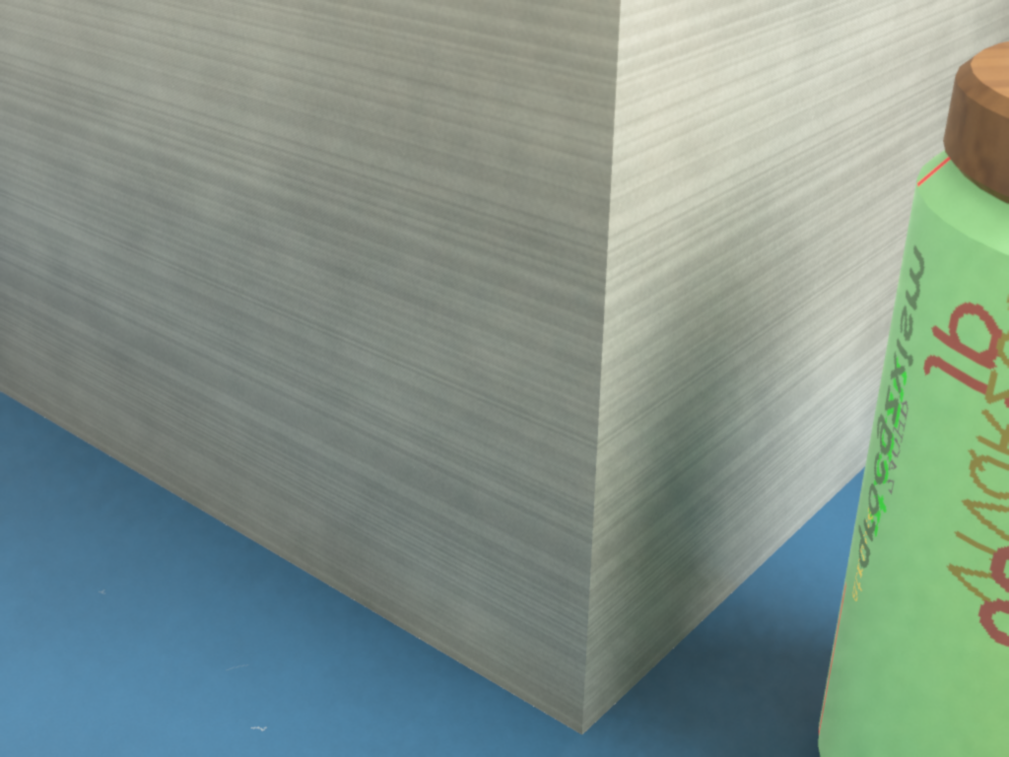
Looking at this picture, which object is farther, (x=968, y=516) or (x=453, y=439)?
(x=453, y=439)

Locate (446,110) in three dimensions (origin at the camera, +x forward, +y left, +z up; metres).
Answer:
(0.230, 0.011, 0.050)

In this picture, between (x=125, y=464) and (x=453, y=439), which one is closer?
(x=453, y=439)

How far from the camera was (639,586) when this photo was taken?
273 mm

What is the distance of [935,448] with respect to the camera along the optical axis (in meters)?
0.202

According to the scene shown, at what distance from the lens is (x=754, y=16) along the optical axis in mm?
232

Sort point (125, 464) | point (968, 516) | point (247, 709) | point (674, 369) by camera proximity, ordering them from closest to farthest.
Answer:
point (968, 516), point (674, 369), point (247, 709), point (125, 464)

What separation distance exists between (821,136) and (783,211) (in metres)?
0.019

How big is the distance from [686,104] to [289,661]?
162mm

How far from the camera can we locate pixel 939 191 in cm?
19.8

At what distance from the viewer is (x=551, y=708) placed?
10.95 inches

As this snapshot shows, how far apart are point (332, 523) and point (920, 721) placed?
0.490 ft

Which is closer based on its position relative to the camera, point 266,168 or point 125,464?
point 266,168

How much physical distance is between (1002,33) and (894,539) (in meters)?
0.193

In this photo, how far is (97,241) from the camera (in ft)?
1.087

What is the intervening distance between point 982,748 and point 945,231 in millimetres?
91

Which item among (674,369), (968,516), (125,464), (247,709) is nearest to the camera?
(968,516)

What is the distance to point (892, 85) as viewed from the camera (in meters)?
0.295

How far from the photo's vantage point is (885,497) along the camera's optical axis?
219mm

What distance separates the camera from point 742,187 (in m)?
0.251

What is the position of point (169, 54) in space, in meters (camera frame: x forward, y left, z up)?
(0.279, 0.076, 0.074)

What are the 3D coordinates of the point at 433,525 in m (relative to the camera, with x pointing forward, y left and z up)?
(0.281, 0.016, -0.034)

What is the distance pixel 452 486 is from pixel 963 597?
0.365 ft
